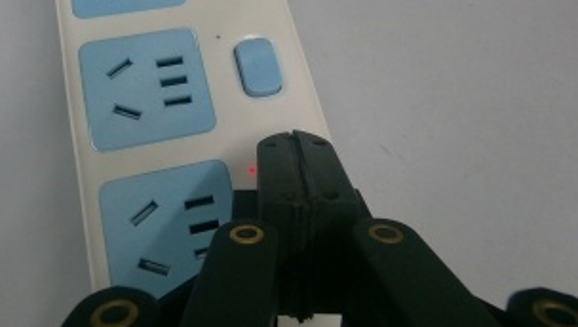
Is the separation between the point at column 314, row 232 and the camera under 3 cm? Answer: No.
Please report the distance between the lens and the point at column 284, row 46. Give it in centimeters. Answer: Depth: 12.9 cm.
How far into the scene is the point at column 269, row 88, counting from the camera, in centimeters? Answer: Somewhere near 12.3 cm.
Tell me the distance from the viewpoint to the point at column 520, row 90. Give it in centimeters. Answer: The depth is 17.5 cm.
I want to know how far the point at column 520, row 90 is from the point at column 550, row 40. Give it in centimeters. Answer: Somewhere around 3.1 cm.
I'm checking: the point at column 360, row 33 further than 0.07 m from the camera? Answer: Yes.
